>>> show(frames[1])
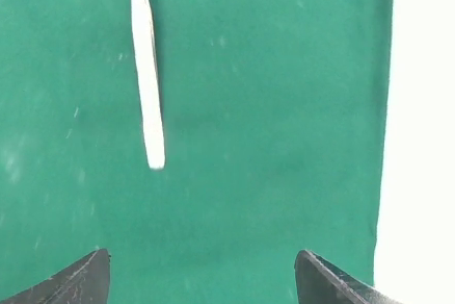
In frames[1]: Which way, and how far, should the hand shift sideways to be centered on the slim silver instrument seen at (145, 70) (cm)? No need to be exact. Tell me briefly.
Roughly 3 cm left.

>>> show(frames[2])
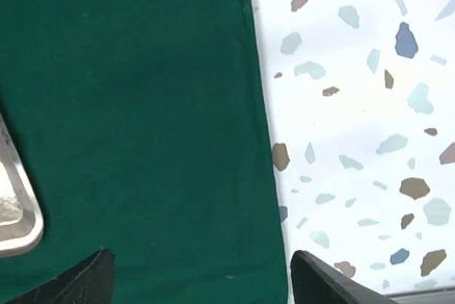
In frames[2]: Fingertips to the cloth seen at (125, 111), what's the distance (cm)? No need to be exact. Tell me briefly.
16 cm.

